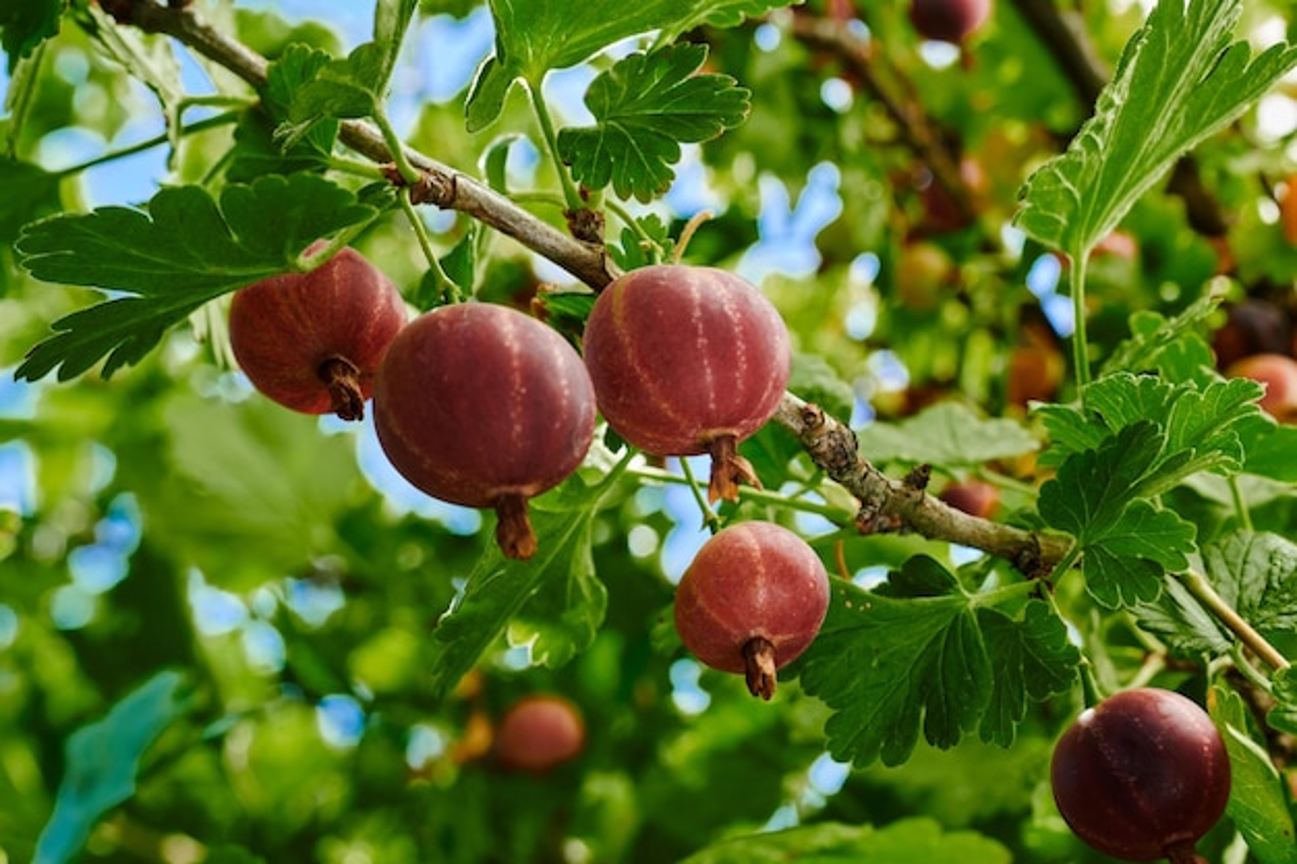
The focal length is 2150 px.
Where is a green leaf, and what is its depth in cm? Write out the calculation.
Location: (170, 262)
Edges: (17, 373), (349, 191)
Size in pixels = √((349 − 17)² + (373 − 191)²) = 379 px
Physical size ≈ 3.8 cm
Depth = focal length × physical size / size in pixels = 2150 × 3.8 / 379 = 21.6 cm
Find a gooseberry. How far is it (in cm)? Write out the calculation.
Location: (483, 411)
Edges: (417, 320), (535, 550)
Size in pixels = √((535 − 417)² + (550 − 320)²) = 259 px
Physical size ≈ 2.3 cm
Depth = focal length × physical size / size in pixels = 2150 × 2.3 / 259 = 19.1 cm
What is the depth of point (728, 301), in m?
0.203
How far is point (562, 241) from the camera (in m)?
0.221
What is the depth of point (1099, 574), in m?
0.231
